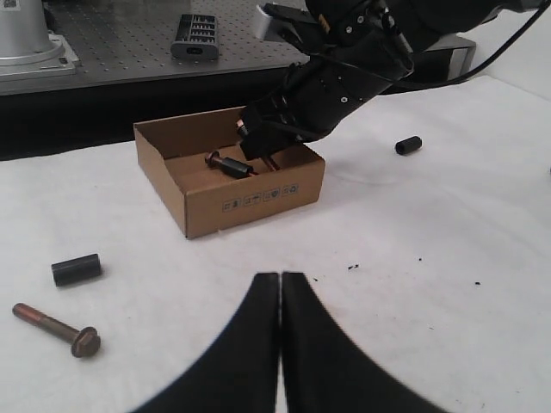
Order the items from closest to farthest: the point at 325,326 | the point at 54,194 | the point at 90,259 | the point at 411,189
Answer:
the point at 325,326 < the point at 90,259 < the point at 54,194 < the point at 411,189

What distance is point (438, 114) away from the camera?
0.670 m

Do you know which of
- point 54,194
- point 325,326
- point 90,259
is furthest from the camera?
point 54,194

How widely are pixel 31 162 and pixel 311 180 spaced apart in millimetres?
297

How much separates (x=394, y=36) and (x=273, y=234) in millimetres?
198

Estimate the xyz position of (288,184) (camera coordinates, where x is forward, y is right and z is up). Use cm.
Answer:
(40.9, 1.2, 0.4)

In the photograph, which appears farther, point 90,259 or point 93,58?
point 93,58

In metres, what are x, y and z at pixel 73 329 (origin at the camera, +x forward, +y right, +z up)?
(0.282, -0.133, -0.093)

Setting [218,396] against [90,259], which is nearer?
[218,396]

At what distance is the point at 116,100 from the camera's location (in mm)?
534

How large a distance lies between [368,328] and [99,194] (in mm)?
283

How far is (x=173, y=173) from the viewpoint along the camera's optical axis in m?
0.462

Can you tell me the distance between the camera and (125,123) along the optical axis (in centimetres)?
55.4

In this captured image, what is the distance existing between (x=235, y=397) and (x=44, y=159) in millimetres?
473

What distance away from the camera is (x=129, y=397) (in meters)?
0.257

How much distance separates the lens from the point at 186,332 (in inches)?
11.74

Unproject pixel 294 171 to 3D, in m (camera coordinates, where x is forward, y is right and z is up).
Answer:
(0.404, 0.017, 0.016)

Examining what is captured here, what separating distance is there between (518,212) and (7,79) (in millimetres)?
588

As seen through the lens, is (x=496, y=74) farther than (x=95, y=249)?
Yes

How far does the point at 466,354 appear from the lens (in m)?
0.306

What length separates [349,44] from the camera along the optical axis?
35.6cm

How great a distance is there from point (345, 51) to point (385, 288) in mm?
201

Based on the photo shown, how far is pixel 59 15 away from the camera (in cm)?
73.7
